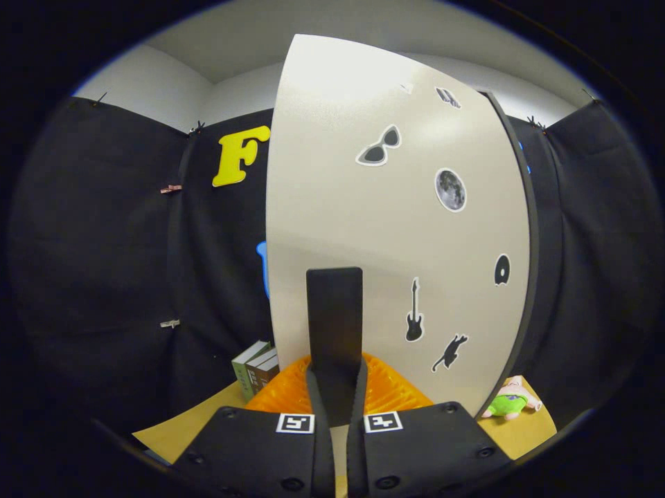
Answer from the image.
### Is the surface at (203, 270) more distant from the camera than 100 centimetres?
No

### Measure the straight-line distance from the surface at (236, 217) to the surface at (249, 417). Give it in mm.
Close to 500 millimetres.

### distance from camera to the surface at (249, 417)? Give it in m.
Approximately 0.058 metres.

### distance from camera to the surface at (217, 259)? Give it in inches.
Roughly 19.2 inches from the viewpoint.

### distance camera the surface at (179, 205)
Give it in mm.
Maybe 508 millimetres.

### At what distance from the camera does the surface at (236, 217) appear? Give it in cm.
I'd estimate 49.2 centimetres.

